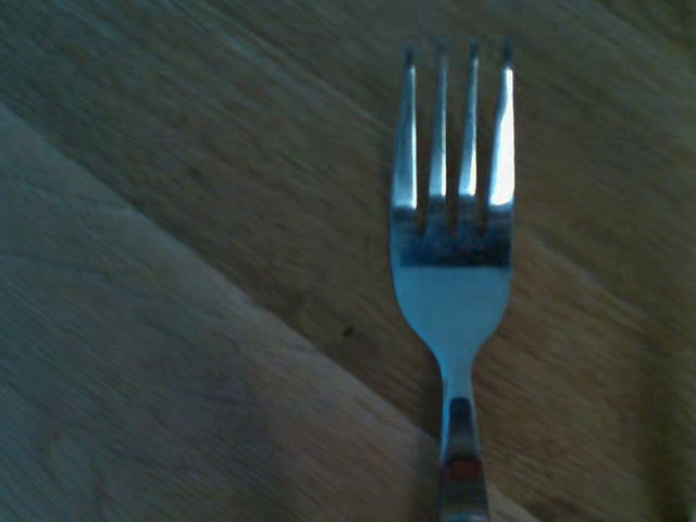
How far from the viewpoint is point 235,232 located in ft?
0.495

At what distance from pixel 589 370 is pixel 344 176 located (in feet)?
0.230

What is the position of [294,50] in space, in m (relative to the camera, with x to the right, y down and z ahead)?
(-0.015, -0.050, 0.153)

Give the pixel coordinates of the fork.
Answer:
(452, 261)

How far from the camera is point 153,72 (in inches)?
6.05

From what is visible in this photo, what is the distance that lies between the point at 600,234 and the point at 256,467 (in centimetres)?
9.4

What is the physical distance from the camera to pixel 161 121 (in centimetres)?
15.3

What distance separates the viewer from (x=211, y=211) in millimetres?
151

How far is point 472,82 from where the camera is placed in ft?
0.491

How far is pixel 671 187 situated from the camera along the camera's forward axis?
5.78 inches

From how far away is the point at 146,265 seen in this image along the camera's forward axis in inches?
5.96

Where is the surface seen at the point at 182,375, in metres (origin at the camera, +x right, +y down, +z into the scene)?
(-0.040, 0.025, 0.150)

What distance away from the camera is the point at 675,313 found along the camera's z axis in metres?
0.145

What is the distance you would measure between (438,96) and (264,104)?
0.132ft

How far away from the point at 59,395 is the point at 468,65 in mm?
120
